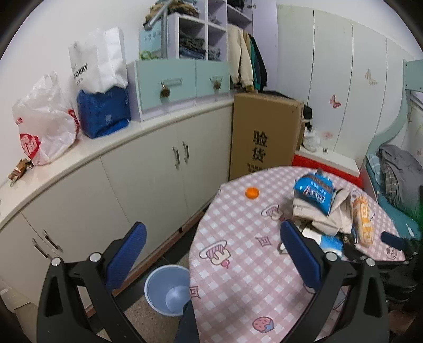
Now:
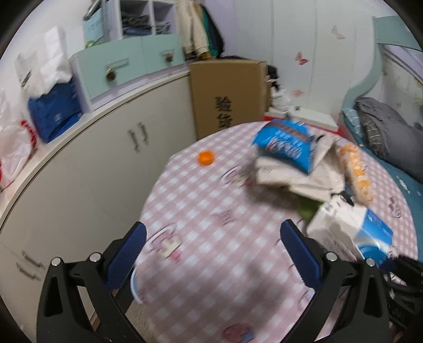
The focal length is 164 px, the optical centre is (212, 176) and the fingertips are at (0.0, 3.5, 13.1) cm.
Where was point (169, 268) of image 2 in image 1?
[219, 272]
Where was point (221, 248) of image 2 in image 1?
[259, 262]
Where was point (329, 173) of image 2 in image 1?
[341, 217]
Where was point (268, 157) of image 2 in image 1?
[301, 199]
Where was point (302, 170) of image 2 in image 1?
[323, 212]
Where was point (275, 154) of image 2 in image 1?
[308, 198]
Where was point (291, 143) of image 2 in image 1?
[319, 191]
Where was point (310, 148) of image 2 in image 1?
[331, 197]
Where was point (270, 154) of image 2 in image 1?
[304, 197]
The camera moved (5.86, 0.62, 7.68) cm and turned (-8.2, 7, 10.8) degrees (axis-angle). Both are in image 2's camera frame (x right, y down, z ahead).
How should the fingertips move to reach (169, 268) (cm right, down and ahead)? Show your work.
In image 1: (219, 272)
Lens distortion: too large to triangulate
Depth by eye ~ 16.6 cm
Right of the camera ~ -5.0 cm
Down from the camera ~ 10.9 cm
From the fingertips = (right, down, depth) - fingertips = (-5.0, 10.9, 16.6) - (0.0, 3.5, 13.1) = (-5.0, 7.4, 3.5) cm
If I closed now, would that point be between the fingertips? no
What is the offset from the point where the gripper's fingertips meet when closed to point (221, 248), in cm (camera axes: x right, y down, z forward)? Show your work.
In image 1: (259, 262)
Lens distortion: too large to triangulate
Depth by eye ~ 18.3 cm
Right of the camera ~ 1.1 cm
Down from the camera ~ 8.7 cm
From the fingertips = (right, down, depth) - fingertips = (1.1, 8.7, 18.3) - (0.0, 3.5, 13.1) = (1.1, 5.2, 5.2) cm
If I closed now, would that point be between the fingertips? no
